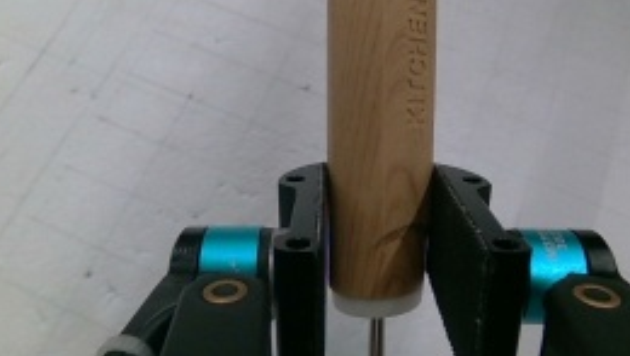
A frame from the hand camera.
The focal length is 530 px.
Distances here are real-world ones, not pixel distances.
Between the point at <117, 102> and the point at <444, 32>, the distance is 123 millimetres.
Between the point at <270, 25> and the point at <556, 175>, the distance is 116 millimetres.
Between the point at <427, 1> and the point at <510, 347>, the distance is 56 millimetres.
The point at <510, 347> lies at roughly 67 millimetres from the camera.
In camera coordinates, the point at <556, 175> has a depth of 178 millimetres.
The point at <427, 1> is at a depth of 88 millimetres.
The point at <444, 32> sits 200 millimetres from the camera.
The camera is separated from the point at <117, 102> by 182 millimetres.
